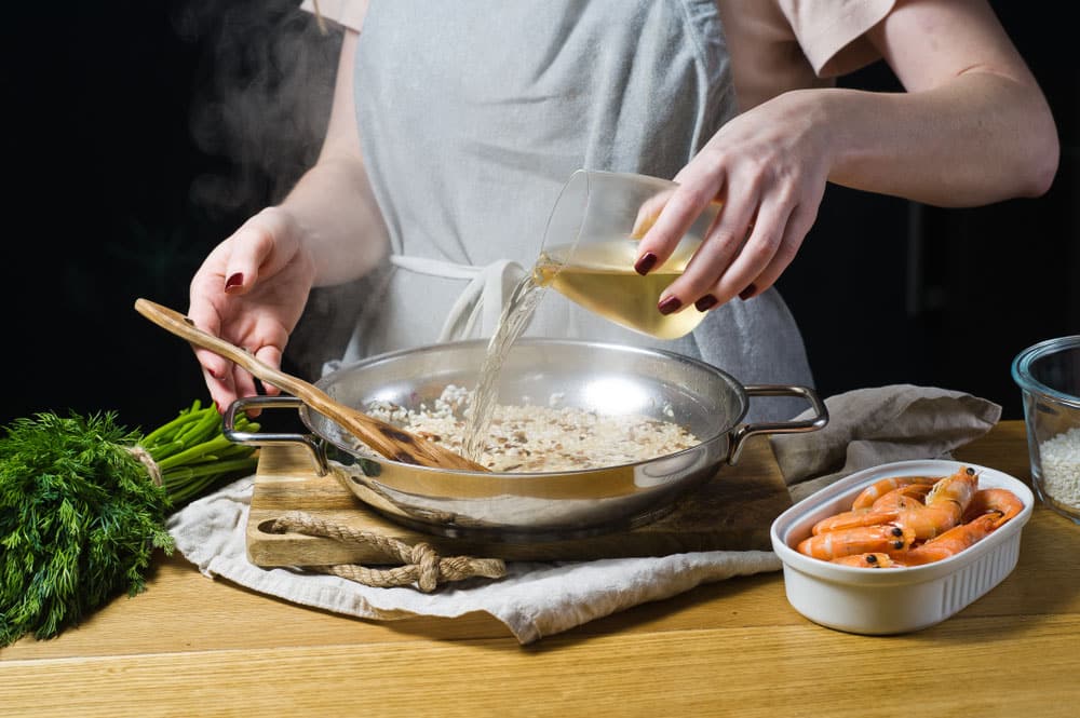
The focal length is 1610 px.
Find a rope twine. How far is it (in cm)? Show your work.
Position in the image: (397, 550)
Edge pixels: (270, 528), (503, 576)
Apparent size = √((503 − 270)² + (576 − 528)²) = 238 px
Physical size ≈ 15.0 cm
Depth = focal length × physical size ÷ apparent size = 1610 × 15.0 ÷ 238 = 101.5 cm
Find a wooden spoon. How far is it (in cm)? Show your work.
Position in the image: (313, 396)
Edge pixels: (135, 302), (485, 468)
Apparent size = √((485 − 135)² + (468 − 302)²) = 387 px
Physical size ≈ 25.6 cm
Depth = focal length × physical size ÷ apparent size = 1610 × 25.6 ÷ 387 = 106.5 cm
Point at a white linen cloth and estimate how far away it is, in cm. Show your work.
Position in the image: (602, 579)
Edge pixels: (206, 572), (997, 417)
Apparent size = √((997 − 206)² + (572 − 417)²) = 806 px
Physical size ≈ 51.8 cm
Depth = focal length × physical size ÷ apparent size = 1610 × 51.8 ÷ 806 = 103.5 cm
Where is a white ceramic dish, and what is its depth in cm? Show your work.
Position in the image: (892, 585)
Edge pixels: (784, 577), (1017, 542)
Apparent size = √((1017 − 784)² + (577 − 542)²) = 236 px
Physical size ≈ 14.0 cm
Depth = focal length × physical size ÷ apparent size = 1610 × 14.0 ÷ 236 = 95.5 cm
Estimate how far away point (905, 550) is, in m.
0.954
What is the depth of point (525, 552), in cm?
103.5
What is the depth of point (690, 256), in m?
1.035
